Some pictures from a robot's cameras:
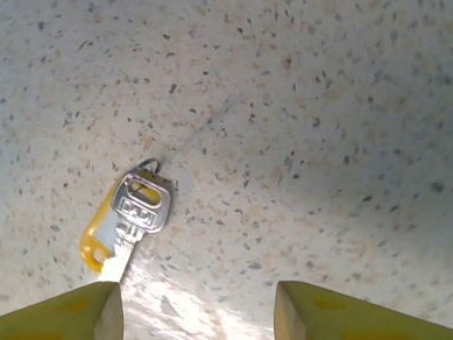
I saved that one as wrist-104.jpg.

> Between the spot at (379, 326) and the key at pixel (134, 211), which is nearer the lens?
Of the key at pixel (134, 211) and the spot at (379, 326), the shallower in depth is the spot at (379, 326).
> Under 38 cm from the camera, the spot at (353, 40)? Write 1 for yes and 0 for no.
1
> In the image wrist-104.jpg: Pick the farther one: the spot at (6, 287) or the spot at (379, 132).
When the spot at (6, 287) and the spot at (379, 132) are compared by camera distance, the farther is the spot at (6, 287).
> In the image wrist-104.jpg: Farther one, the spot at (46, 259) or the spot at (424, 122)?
Measured from the camera, the farther of the spot at (46, 259) and the spot at (424, 122) is the spot at (46, 259).
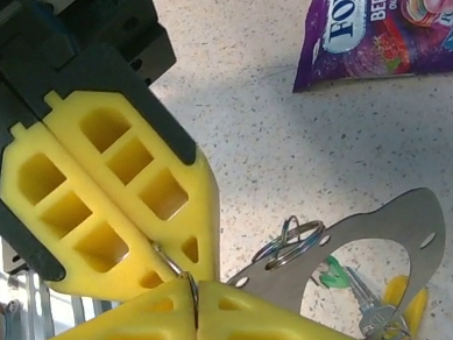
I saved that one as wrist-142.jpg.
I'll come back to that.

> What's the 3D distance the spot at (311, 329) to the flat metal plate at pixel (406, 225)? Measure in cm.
Straight-line distance, the spot at (311, 329) to the flat metal plate at pixel (406, 225): 9.8 cm.
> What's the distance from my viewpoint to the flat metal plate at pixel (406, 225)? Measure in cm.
The flat metal plate at pixel (406, 225) has a depth from the camera of 15.9 cm.
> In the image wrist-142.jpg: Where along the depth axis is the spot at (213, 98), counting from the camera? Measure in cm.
In camera coordinates, the spot at (213, 98) has a depth of 41.3 cm.
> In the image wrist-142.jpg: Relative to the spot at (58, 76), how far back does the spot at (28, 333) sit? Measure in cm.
Measured from the camera, the spot at (28, 333) sits behind the spot at (58, 76) by 25.5 cm.
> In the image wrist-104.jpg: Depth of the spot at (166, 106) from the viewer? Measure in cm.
The spot at (166, 106) appears at a camera distance of 18.5 cm.
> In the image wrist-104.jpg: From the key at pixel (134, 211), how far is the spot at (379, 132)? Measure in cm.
A string stretched from the key at pixel (134, 211) to the spot at (379, 132) would measure 9.9 cm.
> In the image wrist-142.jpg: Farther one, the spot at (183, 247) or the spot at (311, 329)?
For the spot at (183, 247) versus the spot at (311, 329), the deeper object is the spot at (183, 247).
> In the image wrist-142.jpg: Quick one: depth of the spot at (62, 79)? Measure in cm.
The range from the camera to the spot at (62, 79) is 11.0 cm.
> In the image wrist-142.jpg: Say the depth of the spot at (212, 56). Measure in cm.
The estimated depth of the spot at (212, 56) from the camera is 44.0 cm.
